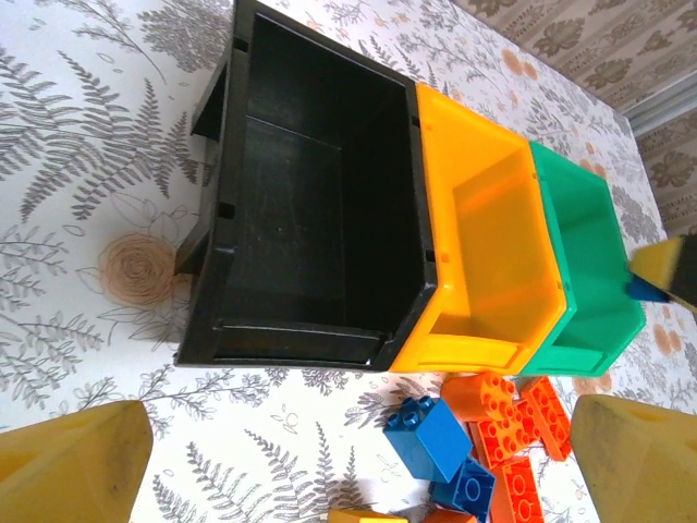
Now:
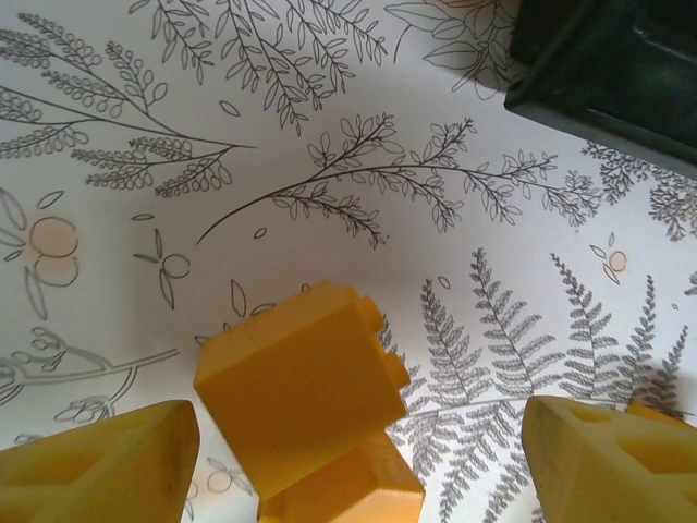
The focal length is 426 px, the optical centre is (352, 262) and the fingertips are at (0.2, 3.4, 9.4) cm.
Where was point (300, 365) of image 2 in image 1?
out of view
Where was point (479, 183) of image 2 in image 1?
[182, 400]
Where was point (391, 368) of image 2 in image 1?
out of view
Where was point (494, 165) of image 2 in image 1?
[191, 386]
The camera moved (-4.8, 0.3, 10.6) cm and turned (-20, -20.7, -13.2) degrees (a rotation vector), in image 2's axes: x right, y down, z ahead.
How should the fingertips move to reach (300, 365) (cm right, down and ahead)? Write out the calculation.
Same point in image 1: out of view, so can't triangulate
Depth by eye: about 9.1 cm
Right of the camera = (x - centre x) * depth / focal length = (300 - 352) * 9.1 / 426 = -1.1 cm
Down from the camera = (y - centre y) * depth / focal length = (365 - 262) * 9.1 / 426 = 2.2 cm
Offset = (right, down, depth) - fingertips = (-1.1, 2.2, 9.1) - (0.2, 3.4, 9.4) = (-1.3, -1.2, -0.3) cm
If I closed now, would that point be between the fingertips? maybe
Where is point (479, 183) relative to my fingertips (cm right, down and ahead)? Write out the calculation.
Same point in image 1: (182, 400)
Lens distortion: small
With the camera's turn undone = (182, 400) rotated by (20, 20.7, 13.2) degrees = (340, 221)
Parallax in x = 340 - 479 = -139 px
Pixels from centre = 340 - 352 = -12 px
Depth = (focal length * move right - pixels from centre * move ahead) / parallax = (426 * (-4.8) - (-12) * 10.6) / (-139) = (-2044.8 - (-127.2)) / (-139) = -1917.6 / (-139) = 13.8 cm
Right of the camera = (x - centre x) * depth / focal length = (479 - 352) * 13.8 / 426 = 4.1 cm
Down from the camera = (y - centre y) * depth / focal length = (183 - 262) * 13.8 / 426 = -2.6 cm
Offset = (right, down, depth) - fingertips = (4.1, -2.6, 13.8) - (0.2, 3.4, 9.4) = (3.9, -6.0, 4.4) cm
If I closed now, would that point be between the fingertips? no
